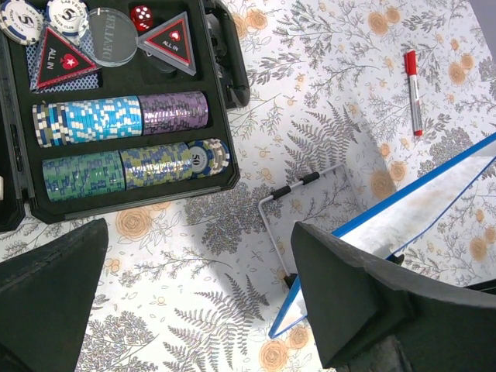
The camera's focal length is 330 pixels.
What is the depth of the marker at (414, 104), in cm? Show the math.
Real size ≈ 13.8 cm
Opposite edges: (409, 52), (417, 135)
Size in the image = √((417 − 409)² + (135 − 52)²) = 83 px
Depth = focal length × real size / size in the image = 330 × 13.8 / 83 = 54.9 cm
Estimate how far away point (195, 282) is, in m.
0.39
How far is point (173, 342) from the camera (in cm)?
37.1
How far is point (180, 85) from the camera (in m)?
0.35
